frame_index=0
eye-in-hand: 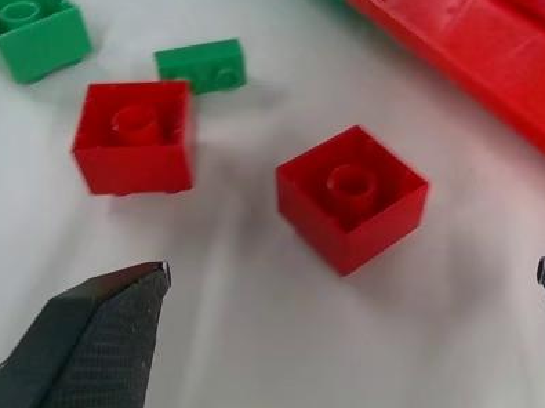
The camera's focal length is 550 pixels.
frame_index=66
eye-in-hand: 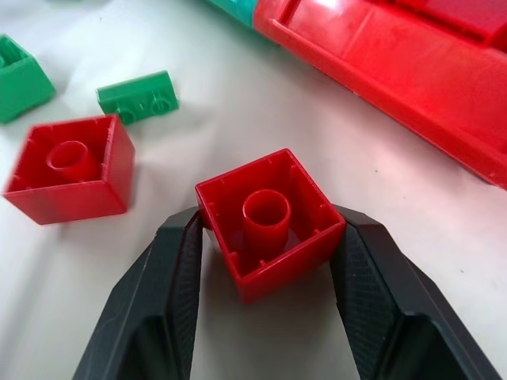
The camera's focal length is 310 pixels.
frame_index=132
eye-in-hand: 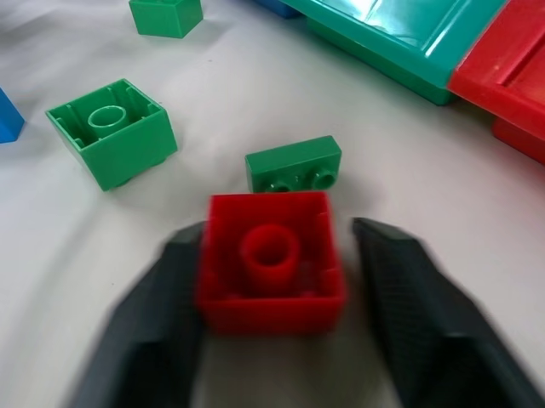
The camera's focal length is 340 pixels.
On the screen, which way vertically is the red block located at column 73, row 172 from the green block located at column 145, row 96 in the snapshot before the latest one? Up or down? Down.
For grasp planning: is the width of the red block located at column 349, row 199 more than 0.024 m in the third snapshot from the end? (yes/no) Yes.
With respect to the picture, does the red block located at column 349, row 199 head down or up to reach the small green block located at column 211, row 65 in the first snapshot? Up.
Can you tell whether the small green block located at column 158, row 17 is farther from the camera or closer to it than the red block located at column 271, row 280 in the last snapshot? Farther.
